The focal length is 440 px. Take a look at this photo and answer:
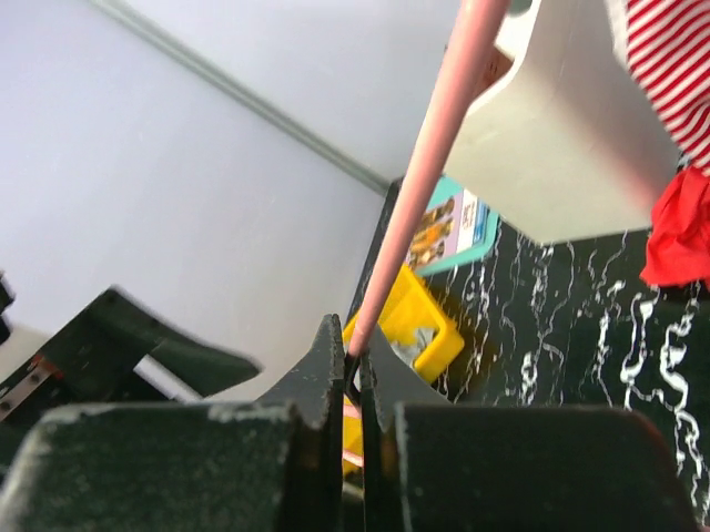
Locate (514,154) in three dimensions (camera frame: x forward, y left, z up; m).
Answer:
(0.489, -0.175, 0.131)

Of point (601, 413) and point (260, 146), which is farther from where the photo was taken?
point (260, 146)

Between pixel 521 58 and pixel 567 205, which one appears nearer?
pixel 521 58

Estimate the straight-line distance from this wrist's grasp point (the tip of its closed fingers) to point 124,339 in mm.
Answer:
202

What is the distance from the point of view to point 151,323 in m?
0.28

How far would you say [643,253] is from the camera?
51.8cm

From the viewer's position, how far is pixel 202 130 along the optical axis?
0.97 metres

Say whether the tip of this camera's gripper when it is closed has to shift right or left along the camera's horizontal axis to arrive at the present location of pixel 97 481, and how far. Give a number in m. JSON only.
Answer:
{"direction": "left", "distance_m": 0.017}

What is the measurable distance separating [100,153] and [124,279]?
0.26m

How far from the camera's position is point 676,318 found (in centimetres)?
45.5

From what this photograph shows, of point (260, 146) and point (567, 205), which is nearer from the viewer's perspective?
point (567, 205)

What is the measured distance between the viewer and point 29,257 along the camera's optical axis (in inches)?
30.00

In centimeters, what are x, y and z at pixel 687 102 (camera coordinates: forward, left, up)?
(30.3, -23.1, 11.9)

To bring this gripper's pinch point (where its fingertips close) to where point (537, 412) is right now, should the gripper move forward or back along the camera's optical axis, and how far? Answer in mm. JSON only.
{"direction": "back", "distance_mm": 116}

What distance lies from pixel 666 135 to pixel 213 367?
56.5 centimetres

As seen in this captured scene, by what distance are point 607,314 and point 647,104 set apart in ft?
0.81

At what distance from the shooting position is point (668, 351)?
44.7 cm

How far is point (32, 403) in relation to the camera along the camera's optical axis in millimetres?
242

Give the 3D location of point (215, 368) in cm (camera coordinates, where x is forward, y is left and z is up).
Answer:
(27.1, 9.0, -6.1)

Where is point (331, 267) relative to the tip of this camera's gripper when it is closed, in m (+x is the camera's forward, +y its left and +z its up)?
(0.937, 0.069, 0.027)

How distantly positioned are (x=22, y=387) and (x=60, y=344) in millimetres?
29

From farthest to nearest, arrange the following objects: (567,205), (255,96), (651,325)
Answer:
(255,96), (567,205), (651,325)

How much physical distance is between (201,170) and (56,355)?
76.9cm

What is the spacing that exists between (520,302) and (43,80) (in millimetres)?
953

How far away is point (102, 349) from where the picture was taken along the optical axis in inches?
10.75

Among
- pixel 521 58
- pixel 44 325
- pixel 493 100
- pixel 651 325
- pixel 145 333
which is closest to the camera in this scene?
pixel 145 333

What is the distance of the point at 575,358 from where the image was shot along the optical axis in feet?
1.74
